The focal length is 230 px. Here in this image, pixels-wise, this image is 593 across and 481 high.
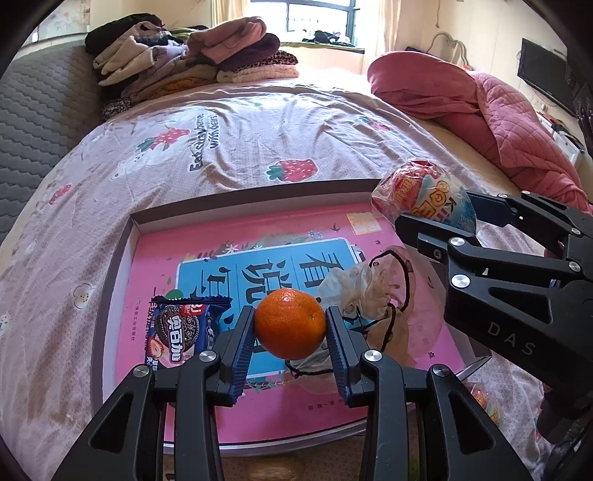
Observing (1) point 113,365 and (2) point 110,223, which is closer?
(1) point 113,365

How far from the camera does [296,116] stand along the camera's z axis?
1.389 ft

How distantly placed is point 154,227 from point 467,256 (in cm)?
27.1

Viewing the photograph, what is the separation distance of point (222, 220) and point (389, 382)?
0.22 metres

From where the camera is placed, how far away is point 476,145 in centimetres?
46.1

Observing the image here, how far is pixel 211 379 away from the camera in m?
0.07

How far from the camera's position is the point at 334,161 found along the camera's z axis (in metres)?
0.32

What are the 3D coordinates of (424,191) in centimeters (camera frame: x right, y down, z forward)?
(7.4, -3.5, 11.0)

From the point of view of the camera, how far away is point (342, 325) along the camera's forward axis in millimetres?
100

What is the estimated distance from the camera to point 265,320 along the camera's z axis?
10.3 centimetres

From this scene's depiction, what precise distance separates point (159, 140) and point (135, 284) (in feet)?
1.09

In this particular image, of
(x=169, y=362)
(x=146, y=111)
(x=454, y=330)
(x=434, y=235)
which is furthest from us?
(x=146, y=111)

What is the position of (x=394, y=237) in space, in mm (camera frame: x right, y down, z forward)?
(107, -17, 225)

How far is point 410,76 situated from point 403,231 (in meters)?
0.71

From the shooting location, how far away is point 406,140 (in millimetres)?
396

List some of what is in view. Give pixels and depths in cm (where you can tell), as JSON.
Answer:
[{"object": "black cord", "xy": [407, 279]}, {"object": "pink-bottomed box", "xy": [122, 259], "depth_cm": 18.3}, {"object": "pink strawberry-print bedsheet", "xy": [241, 130], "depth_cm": 37.4}, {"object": "Oreo packet", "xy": [184, 333], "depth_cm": 13.6}, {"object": "red quilt", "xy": [482, 107]}, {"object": "orange tangerine", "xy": [290, 323], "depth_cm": 10.0}]

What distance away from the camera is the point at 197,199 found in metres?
0.22

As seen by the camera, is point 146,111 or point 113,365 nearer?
point 113,365
